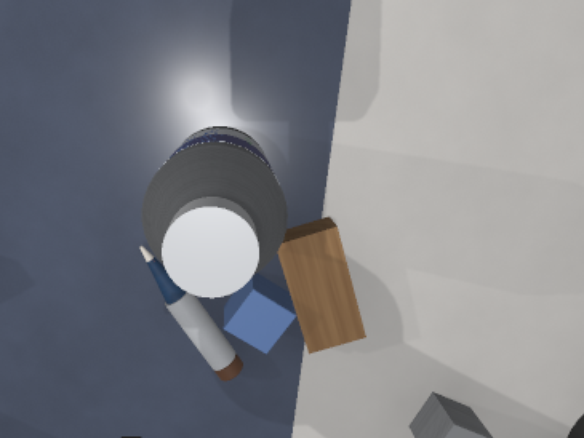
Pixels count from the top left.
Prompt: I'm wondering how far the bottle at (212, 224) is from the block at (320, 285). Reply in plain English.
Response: Straight-line distance, the block at (320, 285) to the bottle at (212, 224): 0.138 m.

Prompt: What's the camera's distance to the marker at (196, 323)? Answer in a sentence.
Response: The depth of the marker at (196, 323) is 0.262 m.

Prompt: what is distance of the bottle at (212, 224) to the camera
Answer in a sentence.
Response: From where the picture was taken, the bottle at (212, 224) is about 0.134 m away.

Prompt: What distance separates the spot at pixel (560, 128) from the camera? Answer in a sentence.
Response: The spot at pixel (560, 128) appears at a camera distance of 0.276 m.

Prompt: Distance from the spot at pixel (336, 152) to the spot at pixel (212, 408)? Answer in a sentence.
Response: The spot at pixel (212, 408) and the spot at pixel (336, 152) sit about 0.189 m from each other.

